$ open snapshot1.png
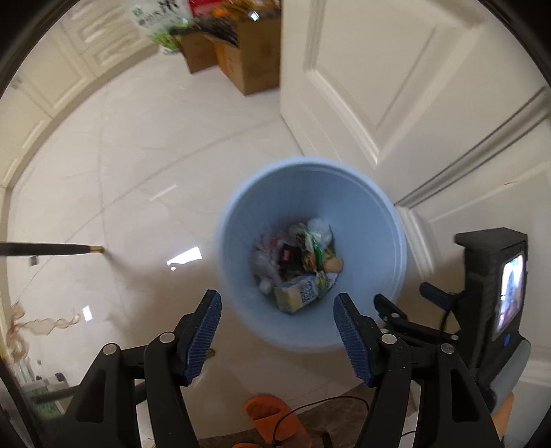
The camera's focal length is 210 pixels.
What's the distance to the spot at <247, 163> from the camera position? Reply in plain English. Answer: The z-distance from the camera to the spot at <247, 163> is 61.2cm.
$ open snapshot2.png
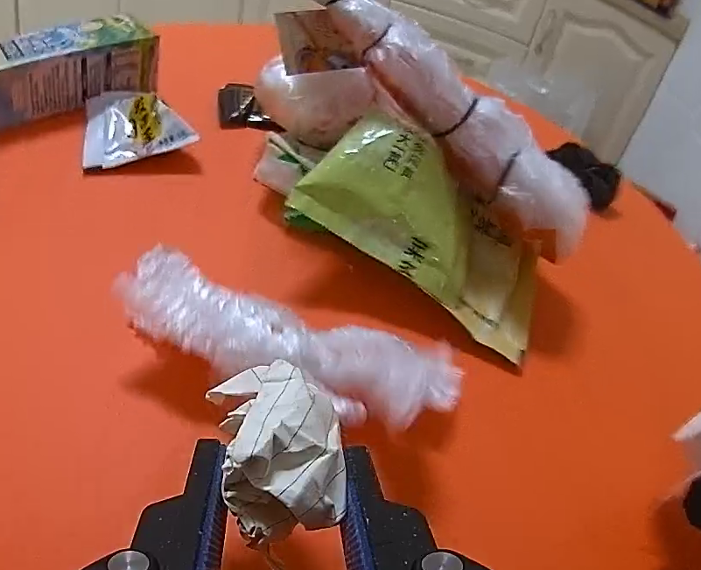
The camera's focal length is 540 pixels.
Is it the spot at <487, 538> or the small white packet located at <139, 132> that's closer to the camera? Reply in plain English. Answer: In this photo, of the spot at <487, 538> and the small white packet located at <139, 132>, the one closer to the camera is the spot at <487, 538>.
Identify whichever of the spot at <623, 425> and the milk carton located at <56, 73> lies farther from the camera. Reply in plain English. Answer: Of the spot at <623, 425> and the milk carton located at <56, 73>, the one sitting further away is the milk carton located at <56, 73>.
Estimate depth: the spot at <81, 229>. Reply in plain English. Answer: From where the picture was taken, the spot at <81, 229> is about 25.7cm away.
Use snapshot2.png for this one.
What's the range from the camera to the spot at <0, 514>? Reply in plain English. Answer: The camera sees the spot at <0, 514> at a depth of 15.1cm.
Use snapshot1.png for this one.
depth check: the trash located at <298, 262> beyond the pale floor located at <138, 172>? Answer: Nope.
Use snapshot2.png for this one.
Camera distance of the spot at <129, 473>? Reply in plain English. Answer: The spot at <129, 473> sits 17.7cm from the camera.
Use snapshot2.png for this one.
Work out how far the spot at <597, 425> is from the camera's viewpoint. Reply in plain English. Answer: The estimated depth of the spot at <597, 425> from the camera is 24.1cm.
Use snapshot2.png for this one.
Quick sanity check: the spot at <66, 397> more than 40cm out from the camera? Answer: Nope.
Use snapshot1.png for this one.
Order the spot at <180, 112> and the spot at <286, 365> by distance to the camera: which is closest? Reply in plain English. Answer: Of the spot at <180, 112> and the spot at <286, 365>, the camera is closer to the spot at <286, 365>.
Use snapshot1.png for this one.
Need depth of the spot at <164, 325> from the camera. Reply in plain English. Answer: The distance from the camera to the spot at <164, 325> comes out to 51.6cm.
